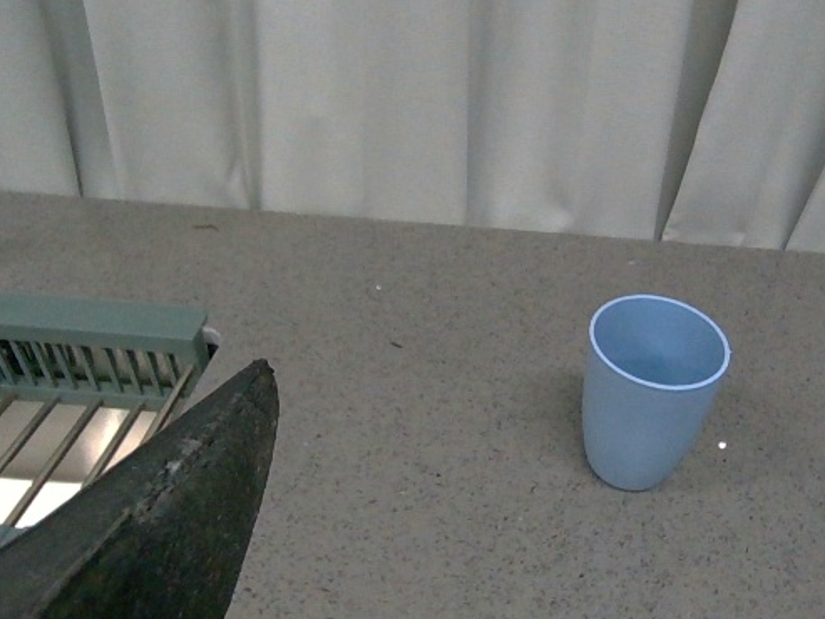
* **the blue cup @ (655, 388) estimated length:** 116 mm
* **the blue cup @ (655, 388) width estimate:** 72 mm
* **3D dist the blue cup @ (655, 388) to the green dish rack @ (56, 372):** 436 mm
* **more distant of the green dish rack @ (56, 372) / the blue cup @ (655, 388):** The green dish rack
